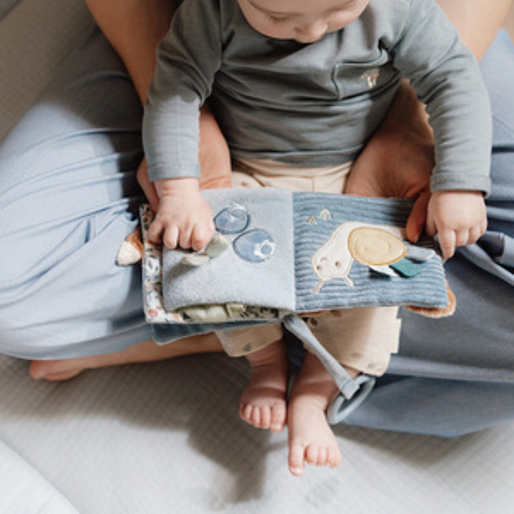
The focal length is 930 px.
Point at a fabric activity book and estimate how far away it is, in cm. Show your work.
Location: (292, 266)
Endpoints: (144, 276), (439, 256)
Size in the image = √((439 - 144)² + (276 - 256)²) = 296 px
Physical size ≈ 29.0 cm
Depth = focal length · physical size / size in the image = 930 · 29.0 / 296 = 91.1 cm
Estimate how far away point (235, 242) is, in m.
0.924
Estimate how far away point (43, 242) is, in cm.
96.2
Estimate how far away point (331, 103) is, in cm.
95.3
